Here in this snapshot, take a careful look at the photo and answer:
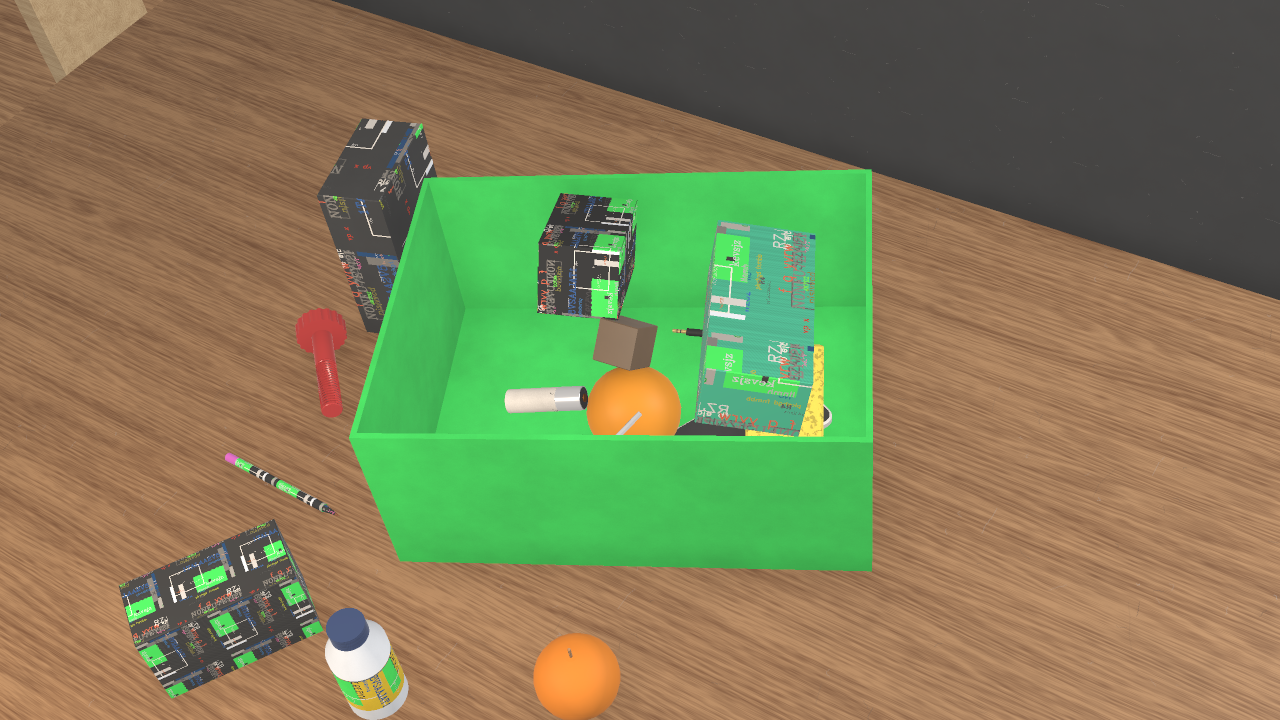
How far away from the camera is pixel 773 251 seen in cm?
127.3

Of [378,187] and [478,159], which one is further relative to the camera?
[478,159]

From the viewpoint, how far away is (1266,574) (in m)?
1.172

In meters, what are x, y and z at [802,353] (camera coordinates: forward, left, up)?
(1.190, -0.130, 0.005)

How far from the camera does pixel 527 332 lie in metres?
1.433

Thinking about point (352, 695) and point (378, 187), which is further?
point (378, 187)

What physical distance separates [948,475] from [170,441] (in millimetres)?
716

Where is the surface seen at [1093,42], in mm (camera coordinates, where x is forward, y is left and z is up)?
(1280, -391, 273)

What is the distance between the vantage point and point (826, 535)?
46.57 inches

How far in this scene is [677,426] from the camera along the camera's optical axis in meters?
1.284

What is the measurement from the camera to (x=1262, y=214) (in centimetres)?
130.6

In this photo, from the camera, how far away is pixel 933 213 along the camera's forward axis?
1483 millimetres

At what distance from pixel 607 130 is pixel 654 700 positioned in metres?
0.698

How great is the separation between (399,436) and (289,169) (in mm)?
603

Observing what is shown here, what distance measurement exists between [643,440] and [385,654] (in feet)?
0.844

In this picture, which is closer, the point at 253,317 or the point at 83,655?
the point at 83,655

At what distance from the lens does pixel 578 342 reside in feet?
4.649
